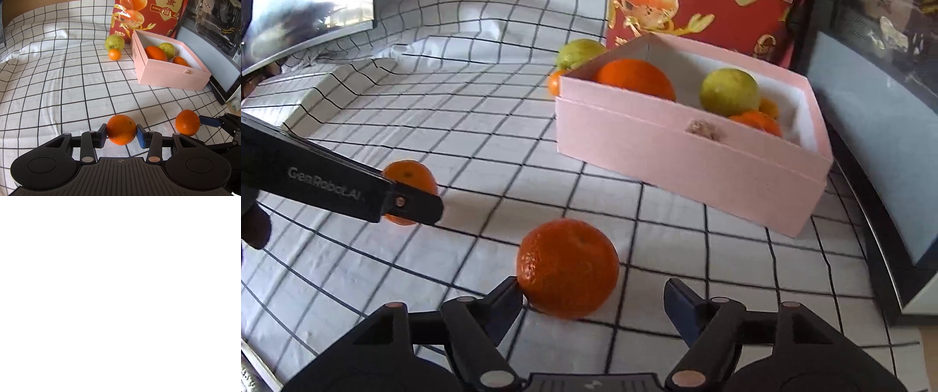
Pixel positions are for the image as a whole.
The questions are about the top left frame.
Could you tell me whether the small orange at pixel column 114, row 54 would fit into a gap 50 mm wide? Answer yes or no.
yes
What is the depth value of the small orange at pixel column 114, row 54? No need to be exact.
around 276 mm
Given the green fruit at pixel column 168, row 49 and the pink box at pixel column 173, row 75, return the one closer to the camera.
the pink box
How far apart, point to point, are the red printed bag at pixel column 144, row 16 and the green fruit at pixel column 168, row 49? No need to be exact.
around 134 mm
